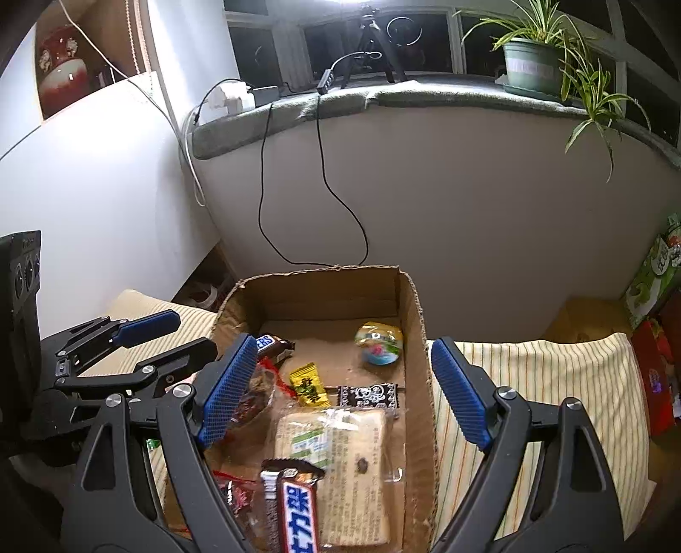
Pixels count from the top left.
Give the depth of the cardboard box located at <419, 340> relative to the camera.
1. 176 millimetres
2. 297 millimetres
1
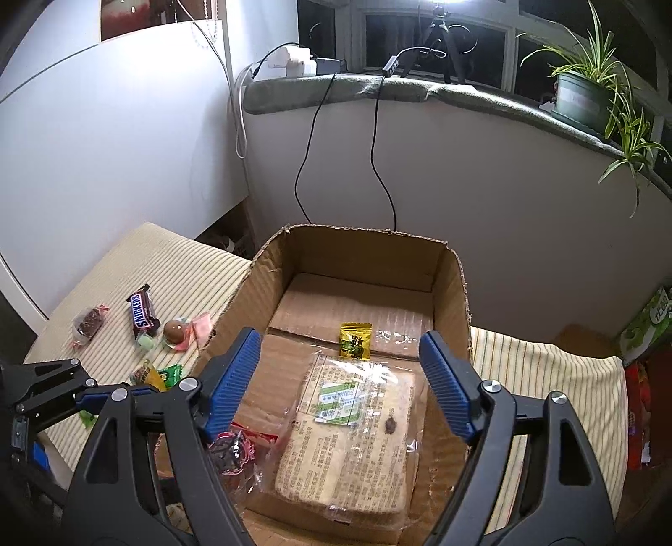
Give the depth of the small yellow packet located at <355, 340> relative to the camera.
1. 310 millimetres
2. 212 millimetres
2
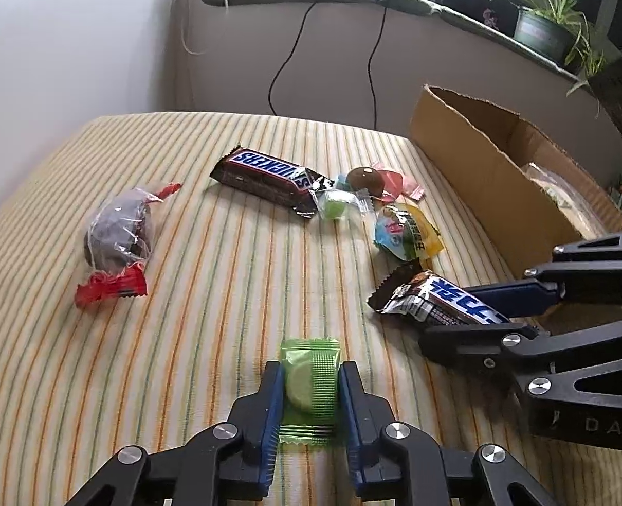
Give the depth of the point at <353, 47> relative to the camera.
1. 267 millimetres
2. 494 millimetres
2
